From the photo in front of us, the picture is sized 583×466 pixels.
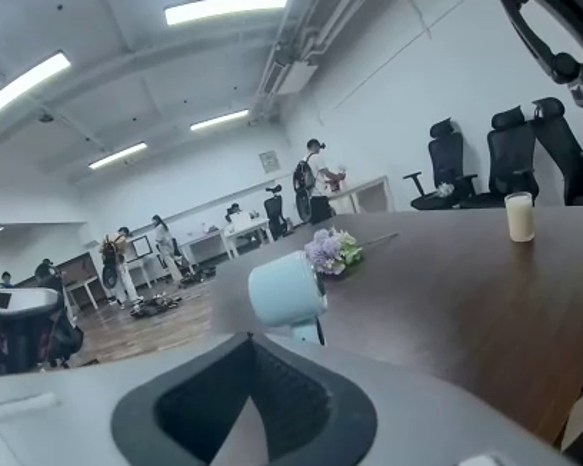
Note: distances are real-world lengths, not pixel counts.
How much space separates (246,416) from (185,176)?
5583 mm

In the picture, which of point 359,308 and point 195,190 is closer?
point 359,308

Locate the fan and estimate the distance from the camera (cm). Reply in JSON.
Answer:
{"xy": [289, 288], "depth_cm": 17.3}

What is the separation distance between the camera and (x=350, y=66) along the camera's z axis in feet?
9.34

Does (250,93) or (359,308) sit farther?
(250,93)

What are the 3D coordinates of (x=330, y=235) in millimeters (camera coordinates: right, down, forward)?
(104, 6, 577)

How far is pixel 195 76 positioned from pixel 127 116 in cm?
155.0

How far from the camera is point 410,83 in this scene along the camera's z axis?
7.229 ft

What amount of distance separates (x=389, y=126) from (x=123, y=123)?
4.75 metres

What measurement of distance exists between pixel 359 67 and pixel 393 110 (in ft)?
2.86

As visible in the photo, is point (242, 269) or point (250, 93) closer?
point (242, 269)

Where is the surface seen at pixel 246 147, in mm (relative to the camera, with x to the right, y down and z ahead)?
(-1144, -2256, 5375)

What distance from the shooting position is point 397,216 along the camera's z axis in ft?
2.79

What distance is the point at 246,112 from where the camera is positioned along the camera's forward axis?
3996 mm

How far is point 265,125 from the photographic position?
549.2 centimetres

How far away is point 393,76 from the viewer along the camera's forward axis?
2351 mm

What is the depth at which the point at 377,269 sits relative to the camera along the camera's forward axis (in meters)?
0.50

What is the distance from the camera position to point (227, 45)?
2436mm
